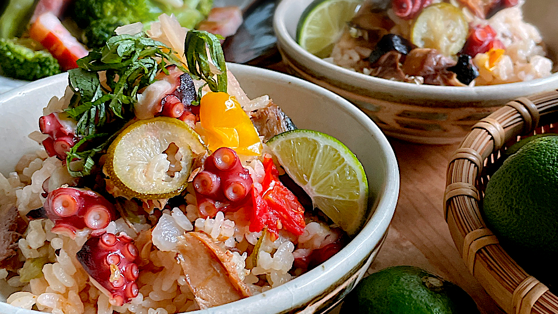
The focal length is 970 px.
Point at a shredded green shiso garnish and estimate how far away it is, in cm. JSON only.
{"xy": [127, 84], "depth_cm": 30.4}
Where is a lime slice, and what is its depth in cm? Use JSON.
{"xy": [324, 174], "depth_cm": 31.1}
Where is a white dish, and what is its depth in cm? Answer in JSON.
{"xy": [431, 100], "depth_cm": 36.3}
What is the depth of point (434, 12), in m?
0.399
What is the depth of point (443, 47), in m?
0.395
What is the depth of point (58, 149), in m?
0.300
